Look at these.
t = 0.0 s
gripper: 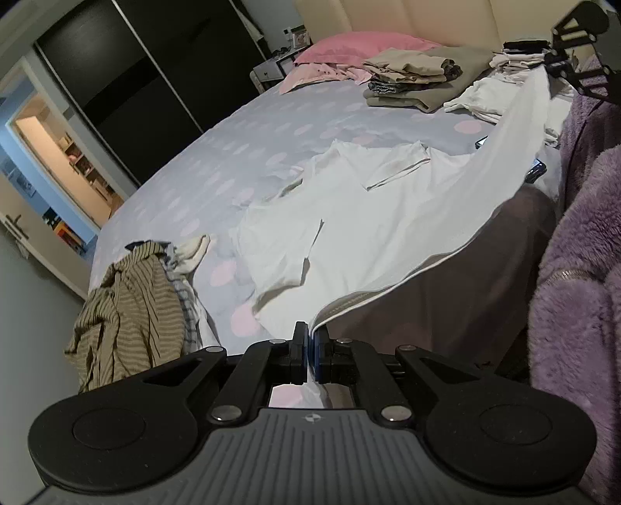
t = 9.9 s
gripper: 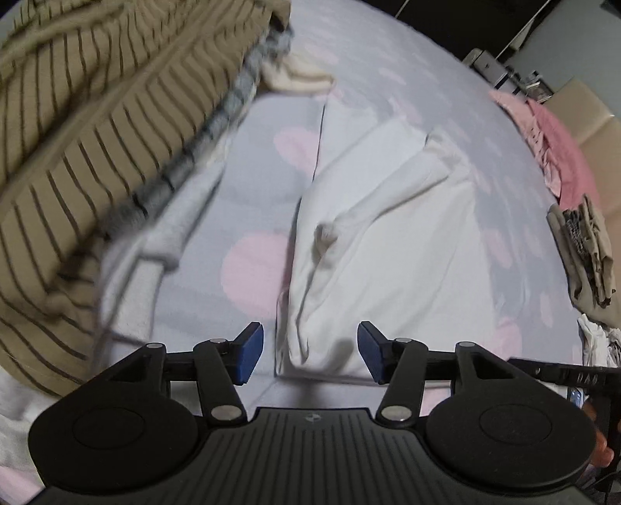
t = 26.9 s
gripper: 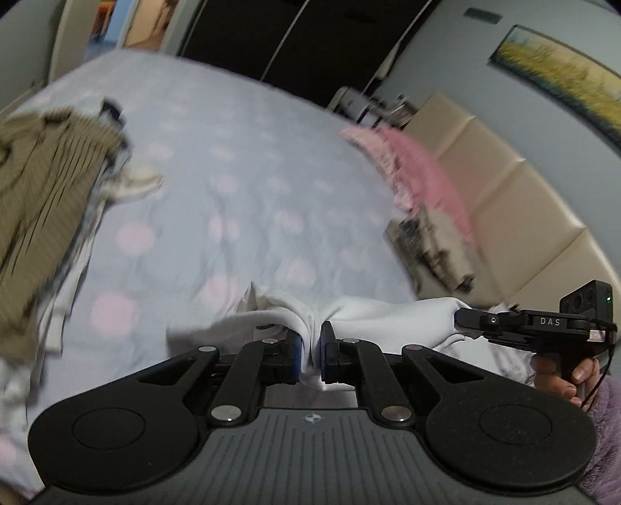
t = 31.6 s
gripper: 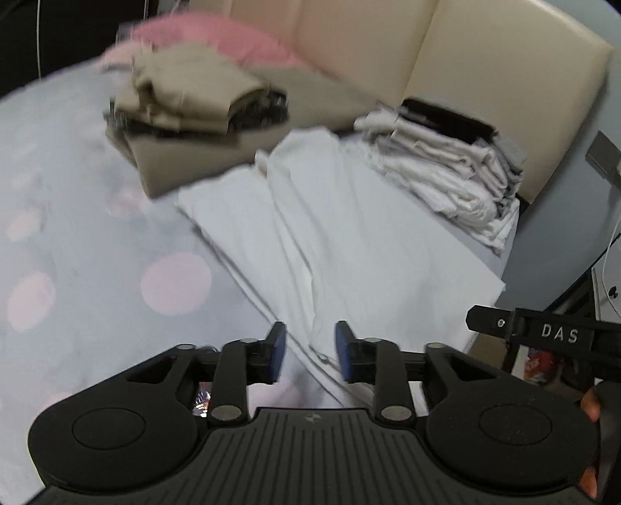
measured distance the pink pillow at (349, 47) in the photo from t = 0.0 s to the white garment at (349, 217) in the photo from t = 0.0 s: 103 cm.
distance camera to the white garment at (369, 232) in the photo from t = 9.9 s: 24 cm.
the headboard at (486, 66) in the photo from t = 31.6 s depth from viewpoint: 53 cm.
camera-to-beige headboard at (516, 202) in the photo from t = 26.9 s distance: 112 cm.
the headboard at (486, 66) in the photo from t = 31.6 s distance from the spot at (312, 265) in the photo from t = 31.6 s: 74 cm.
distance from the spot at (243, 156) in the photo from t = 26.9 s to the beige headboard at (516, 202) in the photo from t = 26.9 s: 122 cm.
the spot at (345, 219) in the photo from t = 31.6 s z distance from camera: 30 cm.
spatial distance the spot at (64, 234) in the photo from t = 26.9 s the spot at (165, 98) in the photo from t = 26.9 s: 75 cm.
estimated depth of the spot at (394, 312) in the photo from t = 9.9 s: 23 cm.
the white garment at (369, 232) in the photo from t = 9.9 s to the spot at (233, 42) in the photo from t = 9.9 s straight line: 20 cm.
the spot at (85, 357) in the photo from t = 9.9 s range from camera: 9 cm.
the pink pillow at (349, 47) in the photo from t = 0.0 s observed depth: 104 cm.
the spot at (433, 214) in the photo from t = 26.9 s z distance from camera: 82 cm.
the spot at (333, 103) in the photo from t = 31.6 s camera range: 50 cm.
